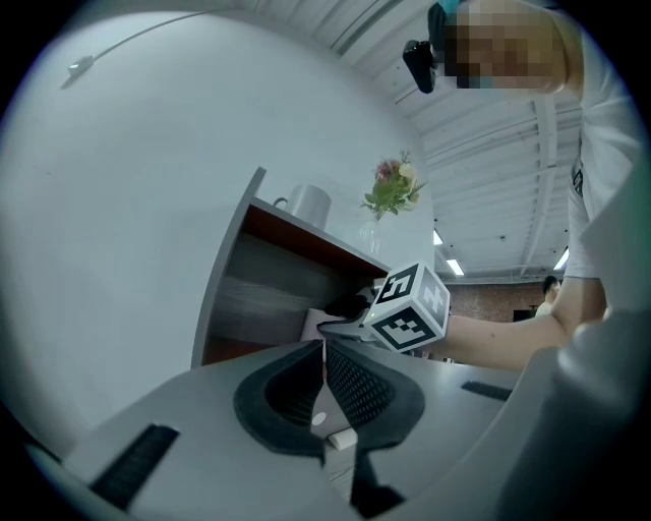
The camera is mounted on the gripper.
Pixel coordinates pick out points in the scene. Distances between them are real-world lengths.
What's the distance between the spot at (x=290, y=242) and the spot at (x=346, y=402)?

24.5 centimetres

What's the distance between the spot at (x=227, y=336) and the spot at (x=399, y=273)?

31.1 centimetres

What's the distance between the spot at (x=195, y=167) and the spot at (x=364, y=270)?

42.4 centimetres

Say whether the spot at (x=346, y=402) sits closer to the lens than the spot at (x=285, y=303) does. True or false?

True

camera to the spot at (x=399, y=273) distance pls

19.0 centimetres

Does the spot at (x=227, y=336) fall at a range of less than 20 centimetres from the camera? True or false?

False

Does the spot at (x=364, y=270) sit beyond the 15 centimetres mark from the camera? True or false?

True

